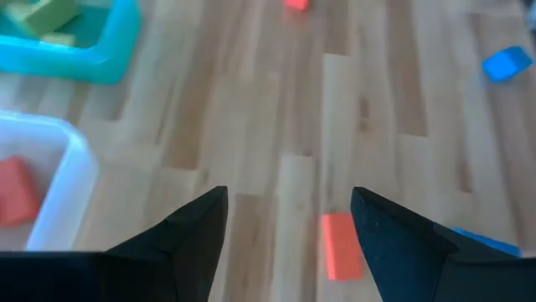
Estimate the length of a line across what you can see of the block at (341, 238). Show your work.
Actual size ≈ 6.0 cm
Endpoints: (338, 213), (346, 279)
Apparent size = √((346 - 338)² + (279 - 213)²) = 66 px
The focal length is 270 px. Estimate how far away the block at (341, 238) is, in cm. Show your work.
Depth = focal length · actual size / apparent size = 270 · 6.0 / 66 = 24.5 cm
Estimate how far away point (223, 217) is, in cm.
9.5
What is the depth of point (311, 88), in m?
0.327
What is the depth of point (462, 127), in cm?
33.0
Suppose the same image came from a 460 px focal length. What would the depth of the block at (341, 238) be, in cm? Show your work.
Depth = focal length · actual size / apparent size = 460 · 6.0 / 66 = 41.8 cm
